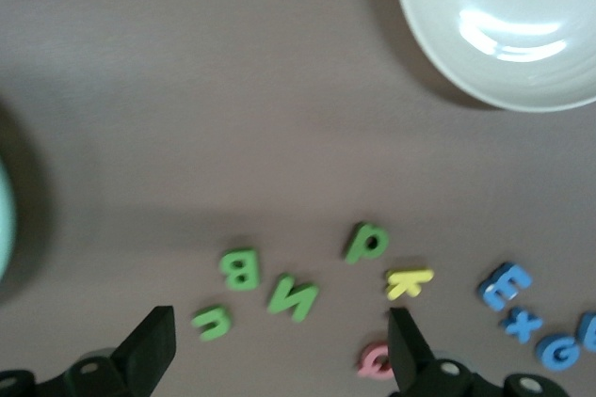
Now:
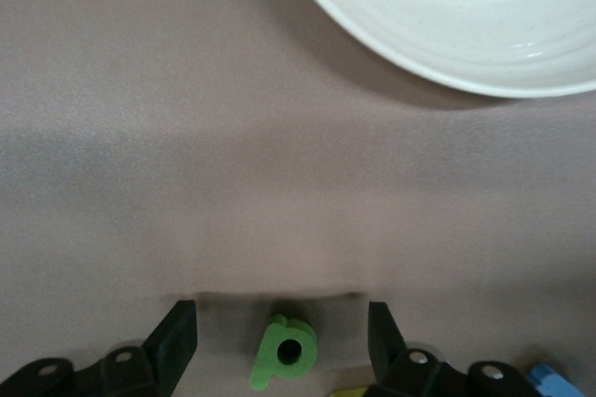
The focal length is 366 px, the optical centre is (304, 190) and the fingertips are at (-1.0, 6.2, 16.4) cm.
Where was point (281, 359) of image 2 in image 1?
[366, 247]
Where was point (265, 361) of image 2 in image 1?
[357, 247]
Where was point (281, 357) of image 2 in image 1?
[367, 246]
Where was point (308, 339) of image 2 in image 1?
[383, 236]
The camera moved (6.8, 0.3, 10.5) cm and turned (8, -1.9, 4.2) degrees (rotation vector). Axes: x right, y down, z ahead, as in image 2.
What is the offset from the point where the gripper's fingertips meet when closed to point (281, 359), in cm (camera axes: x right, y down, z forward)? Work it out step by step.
Same point in image 1: (366, 247)
Lens distortion: small
Without the rotation = (366, 247) rotated by (-8, 1.9, -4.2) degrees = (387, 296)
Disparity in x = 387 - 281 = 106 px
Pixels from centre = 387 - 304 = 83 px
Depth = (focal length * move right - pixels from centre * move ahead) / disparity = (366 * 6.8 - 83 * 10.5) / 106 = (2488.8 - 871.5) / 106 = 1617.3 / 106 = 15.3 cm
Right of the camera = (x - centre x) * depth / focal length = (281 - 304) * 15.3 / 366 = -1.0 cm
Down from the camera = (y - centre y) * depth / focal length = (359 - 190) * 15.3 / 366 = 7.1 cm
Offset = (right, down, depth) - fingertips = (-1.0, 7.1, 15.3) - (-1.0, 6.2, 16.4) = (0.0, 0.9, -1.1) cm
If I closed now, would that point be between the fingertips? yes
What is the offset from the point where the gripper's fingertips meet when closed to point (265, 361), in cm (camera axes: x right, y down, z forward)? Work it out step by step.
Same point in image 1: (357, 247)
Lens distortion: small
Without the rotation = (357, 247) rotated by (-8, 1.9, -4.2) degrees = (377, 297)
Disparity in x = 377 - 265 = 112 px
Pixels from centre = 377 - 304 = 73 px
Depth = (focal length * move right - pixels from centre * move ahead) / disparity = (366 * 6.8 - 73 * 10.5) / 112 = (2488.8 - 766.5) / 112 = 1722.3 / 112 = 15.4 cm
Right of the camera = (x - centre x) * depth / focal length = (265 - 304) * 15.4 / 366 = -1.6 cm
Down from the camera = (y - centre y) * depth / focal length = (361 - 190) * 15.4 / 366 = 7.2 cm
Offset = (right, down, depth) - fingertips = (-1.6, 7.2, 15.4) - (-1.0, 6.2, 16.4) = (-0.6, 1.0, -1.0) cm
If I closed now, would that point be between the fingertips? yes
